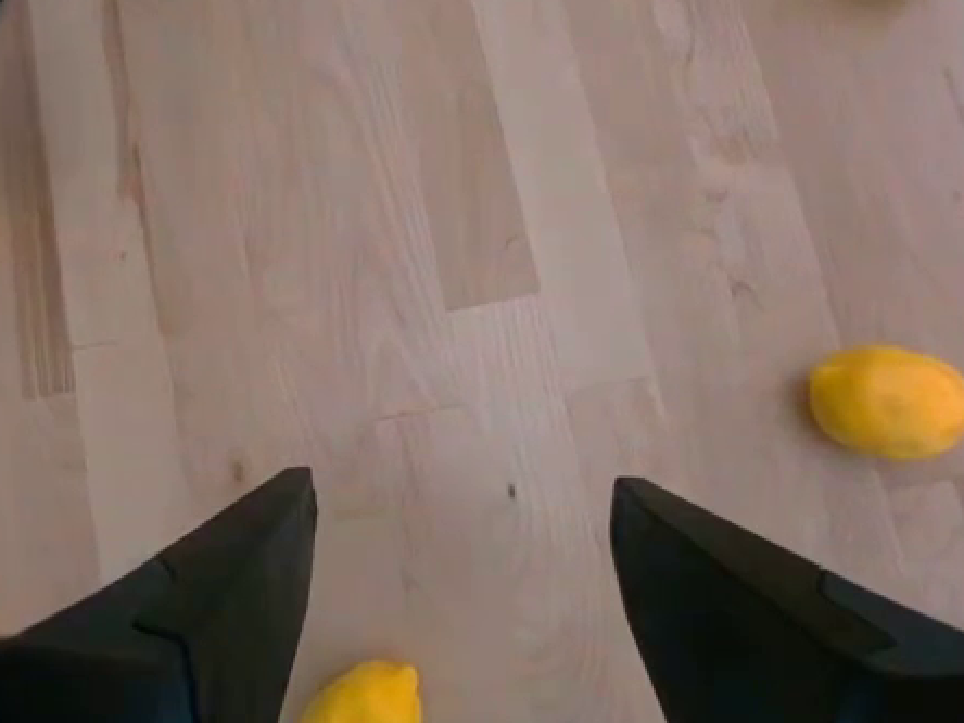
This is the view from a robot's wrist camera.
Operator: The yellow lemon at column 891, row 396: nearer than 50 centimetres to the end effector's fingertips? (yes/no)
Robot: Yes.
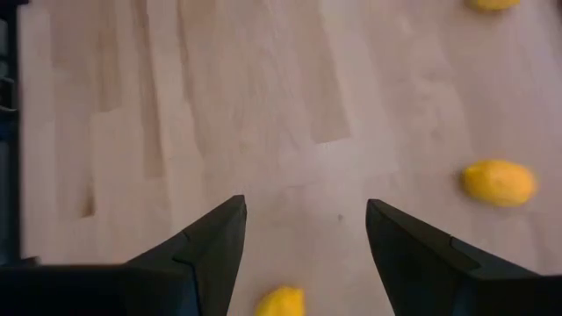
Operator: The yellow lemon at column 498, row 181: nearer than 54 centimetres to the end effector's fingertips? (yes/no)
Robot: Yes.
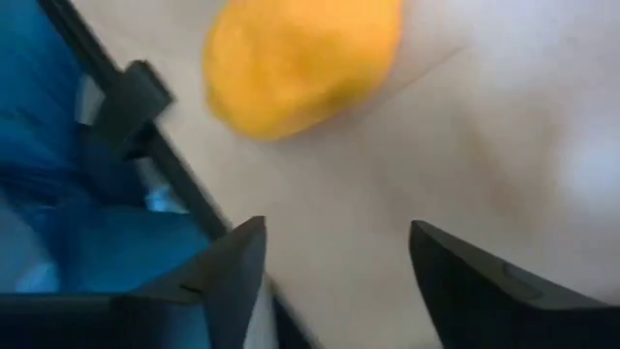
Operator: The yellow lemon: nearer than 10 centimetres to the end effector's fingertips? (yes/no)
Robot: Yes.
